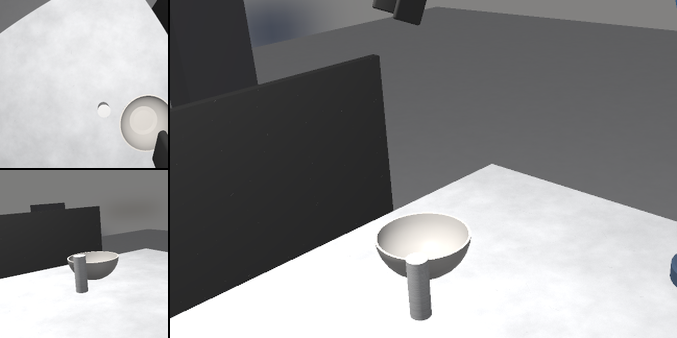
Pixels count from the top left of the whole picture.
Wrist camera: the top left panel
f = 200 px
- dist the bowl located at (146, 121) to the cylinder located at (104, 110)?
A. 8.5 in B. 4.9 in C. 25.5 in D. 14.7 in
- B
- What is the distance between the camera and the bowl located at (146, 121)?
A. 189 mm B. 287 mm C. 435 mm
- C
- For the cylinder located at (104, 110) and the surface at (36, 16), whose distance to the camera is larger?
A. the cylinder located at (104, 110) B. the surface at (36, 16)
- B
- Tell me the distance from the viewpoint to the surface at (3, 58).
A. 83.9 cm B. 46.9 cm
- B
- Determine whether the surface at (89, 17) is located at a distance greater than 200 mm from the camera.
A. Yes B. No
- A
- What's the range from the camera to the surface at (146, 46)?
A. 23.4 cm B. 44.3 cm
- B
